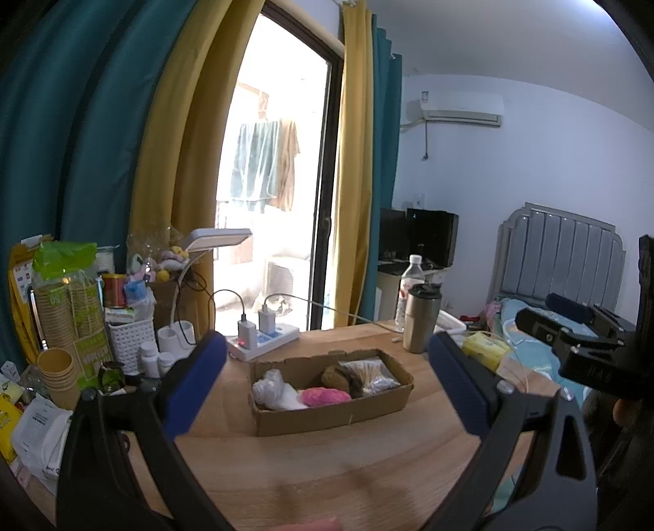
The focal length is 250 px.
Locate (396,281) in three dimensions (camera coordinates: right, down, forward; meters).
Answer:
(0.427, 0.104, 1.465)

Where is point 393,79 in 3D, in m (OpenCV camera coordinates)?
(0.545, -1.481, 1.547)

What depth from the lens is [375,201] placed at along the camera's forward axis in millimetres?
1310

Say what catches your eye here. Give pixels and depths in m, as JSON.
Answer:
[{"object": "power strip", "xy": [265, 341], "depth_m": 0.556}, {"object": "white basket", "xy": [131, 338], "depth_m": 0.349}, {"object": "shallow cardboard box", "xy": [339, 414], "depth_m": 0.325}]

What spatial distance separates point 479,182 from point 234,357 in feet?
7.58

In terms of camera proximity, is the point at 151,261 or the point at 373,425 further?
the point at 151,261

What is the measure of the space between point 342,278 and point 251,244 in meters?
1.16

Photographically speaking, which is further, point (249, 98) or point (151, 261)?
point (249, 98)

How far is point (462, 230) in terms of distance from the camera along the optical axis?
2.02 m

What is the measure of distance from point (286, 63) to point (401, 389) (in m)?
2.06

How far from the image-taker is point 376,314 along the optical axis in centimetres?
153.2

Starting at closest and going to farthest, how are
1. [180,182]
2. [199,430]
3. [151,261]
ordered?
[199,430] → [151,261] → [180,182]

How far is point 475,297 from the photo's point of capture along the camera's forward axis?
2027 mm

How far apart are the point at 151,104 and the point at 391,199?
5.579 ft

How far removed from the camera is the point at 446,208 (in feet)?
6.81

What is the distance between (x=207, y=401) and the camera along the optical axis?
1.180ft

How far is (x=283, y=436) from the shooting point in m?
0.31

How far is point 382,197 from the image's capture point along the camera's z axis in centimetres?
180.9
